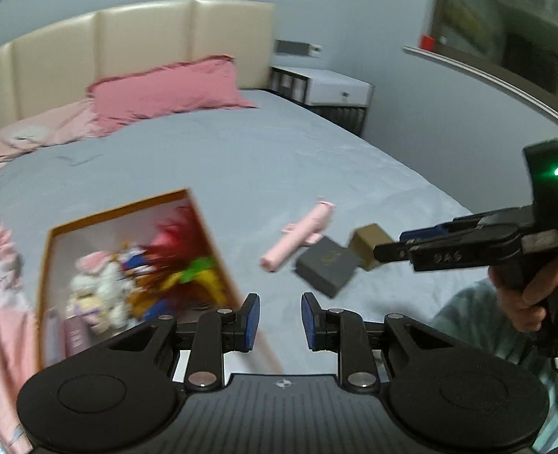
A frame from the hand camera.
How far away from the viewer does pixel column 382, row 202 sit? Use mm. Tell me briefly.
Roughly 603 mm from the viewpoint.
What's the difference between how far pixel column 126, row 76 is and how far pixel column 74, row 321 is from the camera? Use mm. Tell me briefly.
About 762 mm.
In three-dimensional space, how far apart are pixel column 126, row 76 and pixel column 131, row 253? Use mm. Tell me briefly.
That's roughly 1102 mm.
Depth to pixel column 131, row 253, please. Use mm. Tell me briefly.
Roughly 343 mm from the viewpoint.
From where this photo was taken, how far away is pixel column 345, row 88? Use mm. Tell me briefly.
It's roughly 1305 mm from the lens.
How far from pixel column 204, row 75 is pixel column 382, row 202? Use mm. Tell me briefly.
I get 992 mm.
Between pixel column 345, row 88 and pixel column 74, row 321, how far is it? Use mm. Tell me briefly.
Straight line: 1500 mm.
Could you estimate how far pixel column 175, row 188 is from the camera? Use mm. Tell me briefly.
Estimated at 573 mm.
